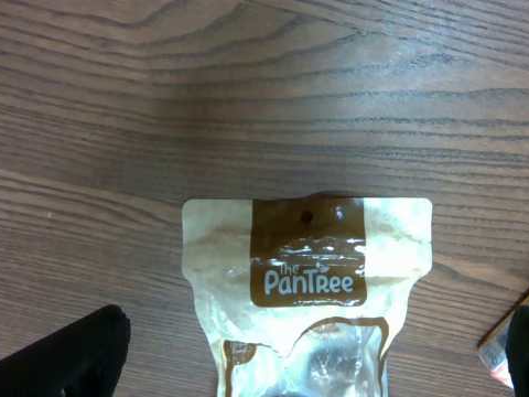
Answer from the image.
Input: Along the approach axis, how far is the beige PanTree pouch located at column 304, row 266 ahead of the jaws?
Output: 10.5 centimeters.
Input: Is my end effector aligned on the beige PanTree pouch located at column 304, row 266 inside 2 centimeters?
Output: No.
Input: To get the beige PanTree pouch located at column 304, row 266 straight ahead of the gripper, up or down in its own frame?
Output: Down.
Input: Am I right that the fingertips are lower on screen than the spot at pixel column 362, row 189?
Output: Yes.
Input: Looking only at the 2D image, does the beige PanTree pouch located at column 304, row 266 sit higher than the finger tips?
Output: Yes.
